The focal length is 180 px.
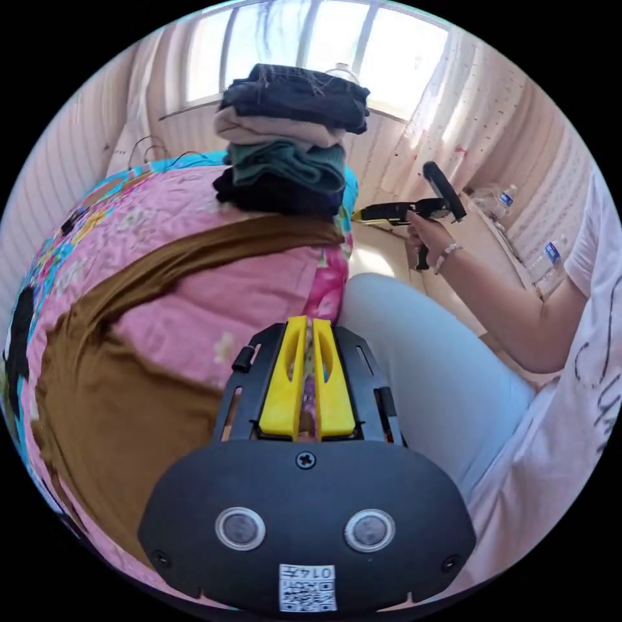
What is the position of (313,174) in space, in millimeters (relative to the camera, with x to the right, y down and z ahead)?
(-1, -276, 289)

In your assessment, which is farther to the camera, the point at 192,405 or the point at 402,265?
the point at 402,265

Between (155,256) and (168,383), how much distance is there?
24.9 centimetres

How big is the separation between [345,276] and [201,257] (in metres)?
0.271

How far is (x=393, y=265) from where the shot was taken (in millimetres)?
1195

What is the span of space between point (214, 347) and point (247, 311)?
0.225ft

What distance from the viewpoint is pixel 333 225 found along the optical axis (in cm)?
38.9

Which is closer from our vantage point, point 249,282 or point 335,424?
point 335,424

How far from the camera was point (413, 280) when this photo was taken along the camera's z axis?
3.823 ft

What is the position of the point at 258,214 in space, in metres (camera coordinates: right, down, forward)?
(-0.121, -0.225, 0.350)

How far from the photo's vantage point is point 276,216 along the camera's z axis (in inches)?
13.92

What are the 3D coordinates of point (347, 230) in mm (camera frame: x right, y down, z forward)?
(89, -230, 446)

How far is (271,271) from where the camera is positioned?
0.292m

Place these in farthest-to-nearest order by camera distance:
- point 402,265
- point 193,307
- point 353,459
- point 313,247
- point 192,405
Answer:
point 402,265
point 313,247
point 193,307
point 192,405
point 353,459

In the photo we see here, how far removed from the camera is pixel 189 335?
8.53 inches

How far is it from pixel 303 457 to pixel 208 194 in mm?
597

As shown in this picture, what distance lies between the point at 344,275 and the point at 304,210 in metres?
0.169

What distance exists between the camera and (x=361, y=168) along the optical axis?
1.065 metres

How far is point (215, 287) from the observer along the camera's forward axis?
25.2 centimetres

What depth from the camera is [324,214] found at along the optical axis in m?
0.381

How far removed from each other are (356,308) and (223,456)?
270mm

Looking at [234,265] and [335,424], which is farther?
[234,265]

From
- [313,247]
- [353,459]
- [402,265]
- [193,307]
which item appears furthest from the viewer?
[402,265]
